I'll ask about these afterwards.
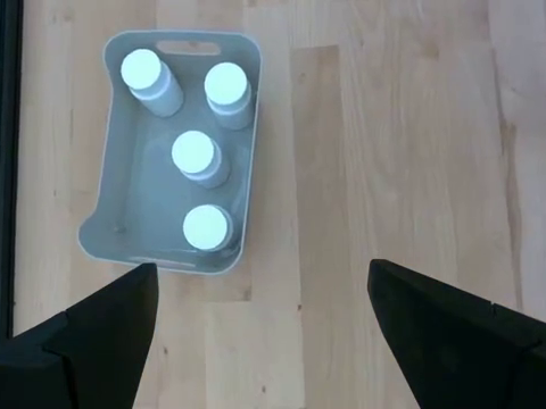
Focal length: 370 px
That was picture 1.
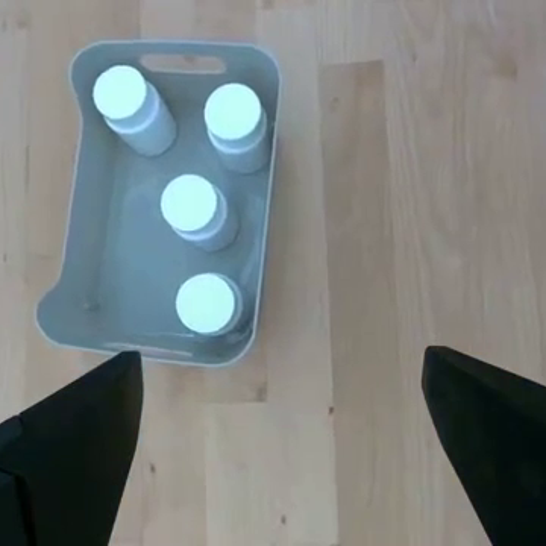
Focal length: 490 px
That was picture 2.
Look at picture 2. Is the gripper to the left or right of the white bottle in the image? right
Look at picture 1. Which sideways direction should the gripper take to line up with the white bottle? left
